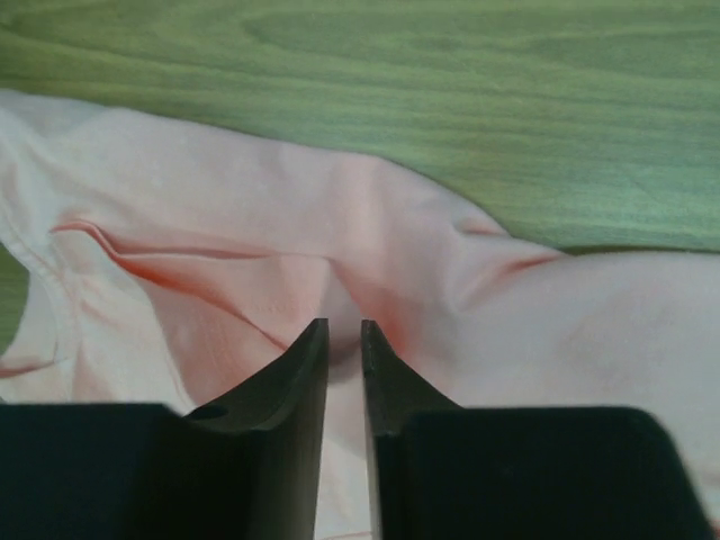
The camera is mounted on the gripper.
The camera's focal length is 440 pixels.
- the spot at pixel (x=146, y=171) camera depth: 17.9 centimetres
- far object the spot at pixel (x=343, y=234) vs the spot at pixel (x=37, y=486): The spot at pixel (x=343, y=234)
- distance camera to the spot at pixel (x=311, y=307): 18.4 centimetres
